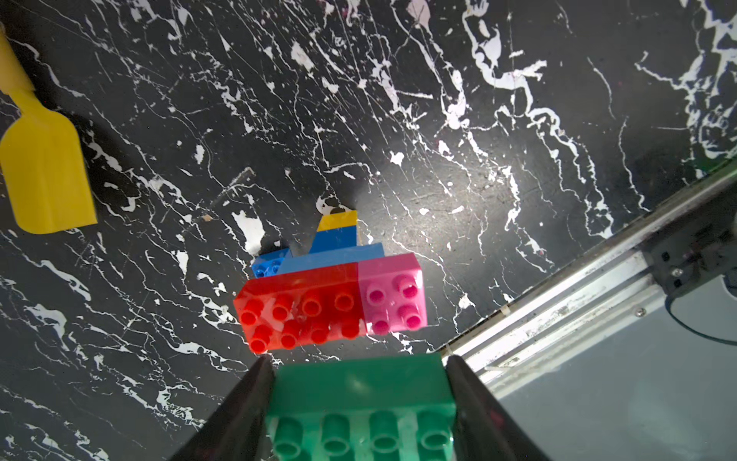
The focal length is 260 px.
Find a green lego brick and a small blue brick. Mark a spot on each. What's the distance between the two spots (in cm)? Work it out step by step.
Green lego brick: pixel (372, 408), depth: about 8.0 cm
Small blue brick: pixel (341, 237), depth: about 17.9 cm
Difference in the image plane: about 4.9 cm
Depth difference = 17.9 - 8.0 = 9.9 cm
Distance = sqrt(difference in the image plane^2 + depth difference^2) = sqrt(4.9^2 + 9.9^2) = 11.0 cm
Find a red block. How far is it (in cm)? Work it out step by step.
Location: (303, 308)
Opposite edges: (239, 319), (360, 299)
Size in pixels = sqrt((360 - 239)^2 + (319 - 299)^2) = 123 px
Physical size: about 6.1 cm
Distance = focal length * physical size / size in pixels = 260 * 6.1 / 123 = 12.9 cm
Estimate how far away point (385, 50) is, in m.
0.19
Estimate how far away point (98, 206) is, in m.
0.23
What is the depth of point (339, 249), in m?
0.16
